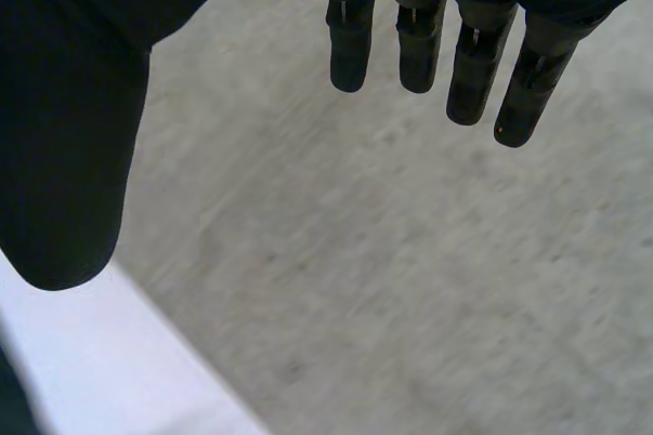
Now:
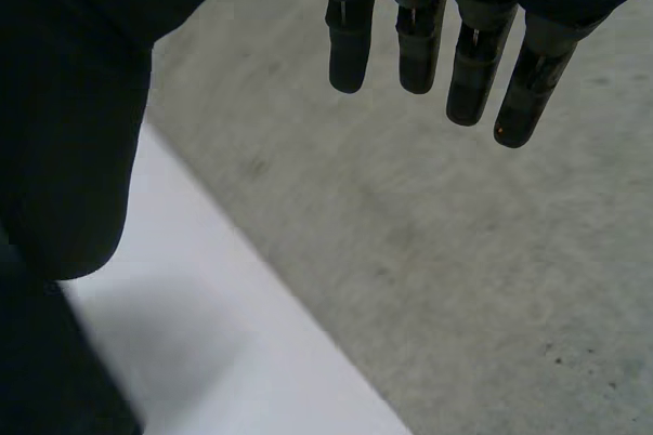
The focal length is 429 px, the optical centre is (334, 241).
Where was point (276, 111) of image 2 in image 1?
[309, 310]
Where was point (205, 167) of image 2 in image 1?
[239, 375]
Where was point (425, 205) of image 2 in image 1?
[483, 396]
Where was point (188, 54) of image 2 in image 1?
[217, 263]
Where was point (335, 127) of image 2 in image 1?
[371, 320]
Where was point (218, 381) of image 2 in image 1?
out of view
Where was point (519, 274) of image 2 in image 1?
out of view
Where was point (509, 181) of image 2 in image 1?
[574, 359]
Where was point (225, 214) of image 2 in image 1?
[263, 426]
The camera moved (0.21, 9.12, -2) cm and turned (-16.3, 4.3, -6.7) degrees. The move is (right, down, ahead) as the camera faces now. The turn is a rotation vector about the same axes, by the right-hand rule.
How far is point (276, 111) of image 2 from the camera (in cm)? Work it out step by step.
In image 1: (309, 310)
Lens distortion: small
Corrected for the turn = (309, 310) rotated by (16.3, -4.3, 6.7) degrees = (276, 182)
Disparity in y = 182 - 111 = 71 px
Pixels from centre = 182 - 241 = -59 px
Depth = (focal length * move down - pixels from centre * move ahead) / disparity = (429 * 9.12 - (-59) * (-2)) / 71 = (3912.48 - 118) / 71 = 3794.48 / 71 = 53.4 cm
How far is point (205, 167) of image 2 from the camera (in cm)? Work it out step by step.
In image 1: (239, 375)
Lens distortion: small
Corrected for the turn = (239, 375) rotated by (16.3, -4.3, 6.7) degrees = (202, 237)
Disparity in y = 237 - 167 = 70 px
Pixels from centre = 237 - 241 = -4 px
Depth = (focal length * move down - pixels from centre * move ahead) / disparity = (429 * 9.12 - (-4) * (-2)) / 70 = (3912.48 - 8) / 70 = 3904.48 / 70 = 55.8 cm
